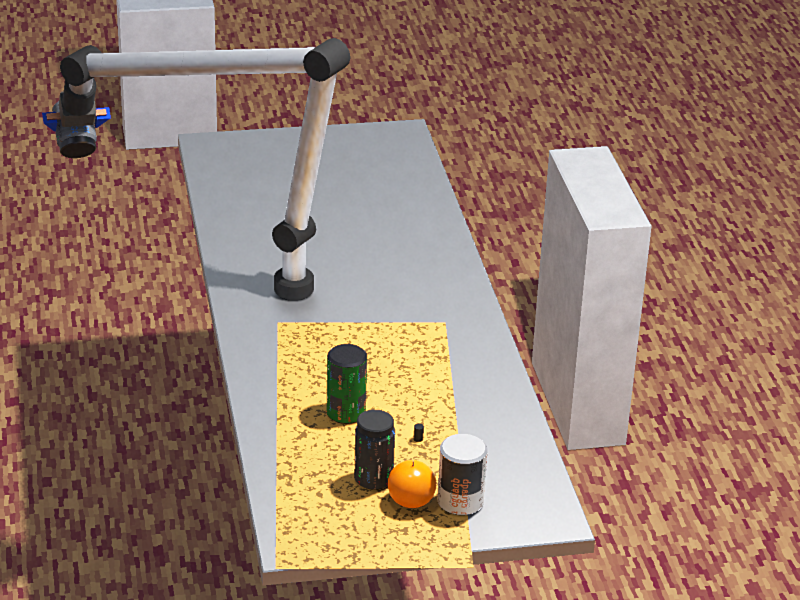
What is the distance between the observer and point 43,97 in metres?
6.008

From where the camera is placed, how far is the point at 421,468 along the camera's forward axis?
3.154 m

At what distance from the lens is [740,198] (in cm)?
564.2

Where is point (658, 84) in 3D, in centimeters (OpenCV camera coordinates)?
(79.2, -66.0, 620.4)

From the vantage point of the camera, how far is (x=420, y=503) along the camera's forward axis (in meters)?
3.153

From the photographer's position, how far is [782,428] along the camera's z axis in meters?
4.755

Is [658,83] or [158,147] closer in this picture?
[158,147]

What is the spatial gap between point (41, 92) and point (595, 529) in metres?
2.465

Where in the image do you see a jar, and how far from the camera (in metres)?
[374, 449], 3.164 metres

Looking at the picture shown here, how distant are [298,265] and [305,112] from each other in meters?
0.319

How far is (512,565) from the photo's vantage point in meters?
4.317

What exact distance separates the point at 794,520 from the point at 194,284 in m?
1.657

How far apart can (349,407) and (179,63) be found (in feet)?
2.212

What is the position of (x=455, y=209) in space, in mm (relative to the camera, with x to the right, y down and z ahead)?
(108, -176, 3948)

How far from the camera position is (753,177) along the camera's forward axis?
5.743 m

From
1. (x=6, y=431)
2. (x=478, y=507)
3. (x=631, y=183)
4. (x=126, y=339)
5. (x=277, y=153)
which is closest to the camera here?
(x=478, y=507)

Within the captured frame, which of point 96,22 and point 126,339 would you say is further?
point 96,22

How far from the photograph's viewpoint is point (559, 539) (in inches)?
123.19
